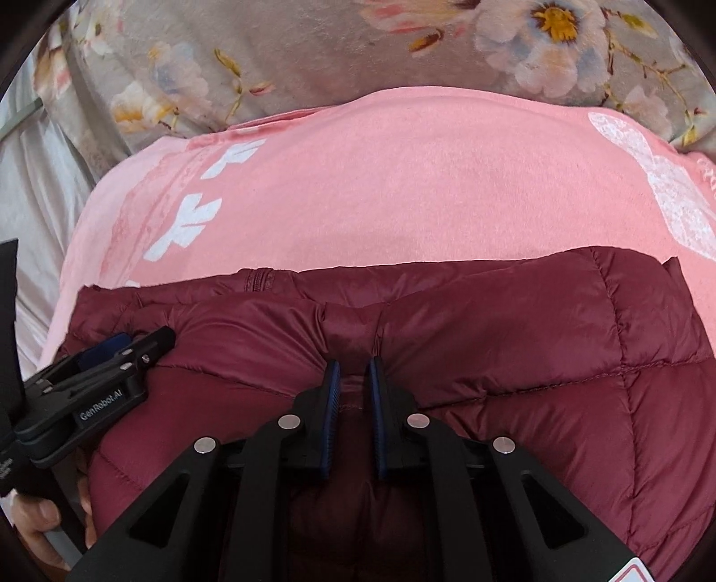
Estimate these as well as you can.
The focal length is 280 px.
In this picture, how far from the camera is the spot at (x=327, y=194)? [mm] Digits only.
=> 237
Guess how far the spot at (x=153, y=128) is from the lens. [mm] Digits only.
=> 366
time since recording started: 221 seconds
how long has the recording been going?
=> 221 seconds
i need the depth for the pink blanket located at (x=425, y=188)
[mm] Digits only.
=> 206
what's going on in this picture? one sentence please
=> a black gripper is at a quilted maroon garment lying on pink fabric, with a second gripper held by a hand on the left and floral fabric behind.
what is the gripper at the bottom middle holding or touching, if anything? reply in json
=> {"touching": "maroon quilted fabric"}
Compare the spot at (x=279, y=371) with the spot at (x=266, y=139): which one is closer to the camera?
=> spot at (x=279, y=371)
